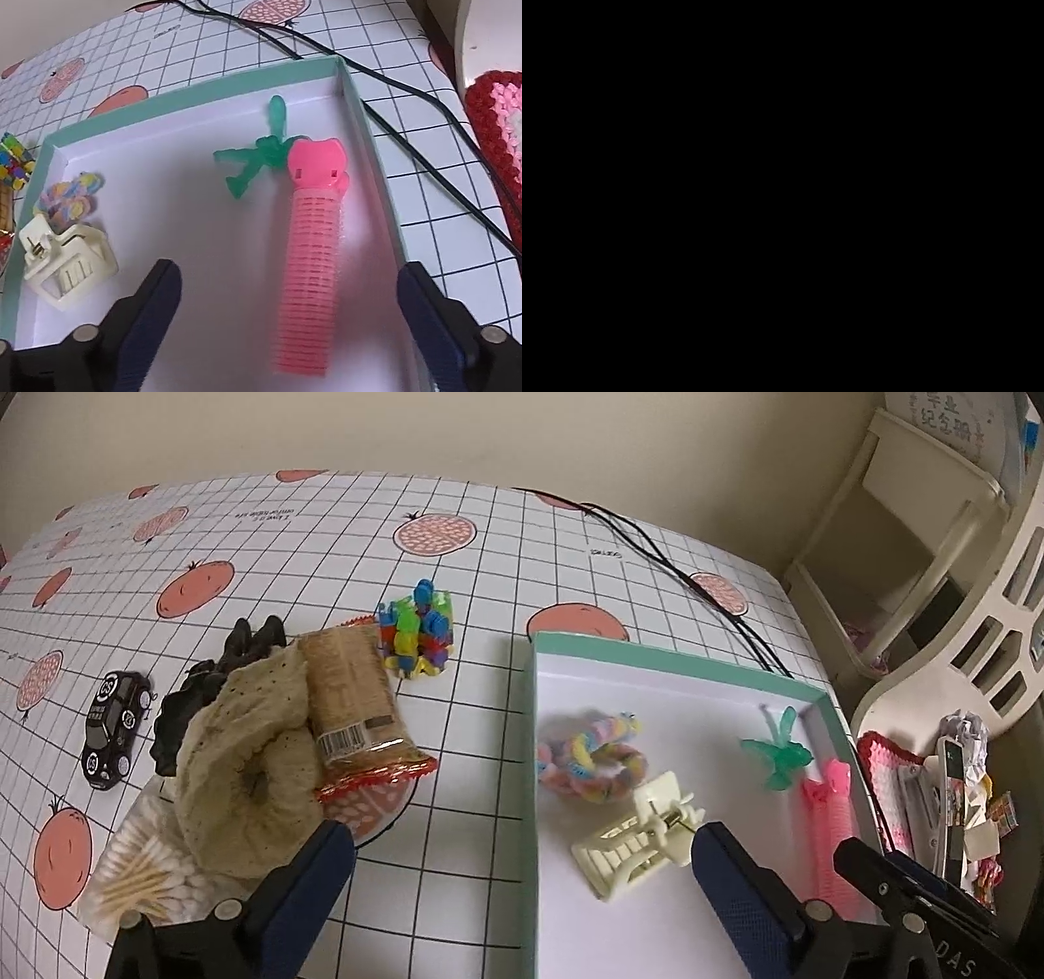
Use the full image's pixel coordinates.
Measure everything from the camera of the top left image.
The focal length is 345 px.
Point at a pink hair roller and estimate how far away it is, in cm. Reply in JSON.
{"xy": [314, 253], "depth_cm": 13.8}
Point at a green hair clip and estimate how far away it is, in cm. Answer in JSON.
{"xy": [258, 157], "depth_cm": 19.0}
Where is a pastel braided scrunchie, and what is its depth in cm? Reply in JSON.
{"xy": [71, 199], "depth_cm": 18.6}
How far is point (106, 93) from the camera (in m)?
0.283
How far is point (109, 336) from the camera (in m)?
0.068
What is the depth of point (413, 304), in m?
0.091
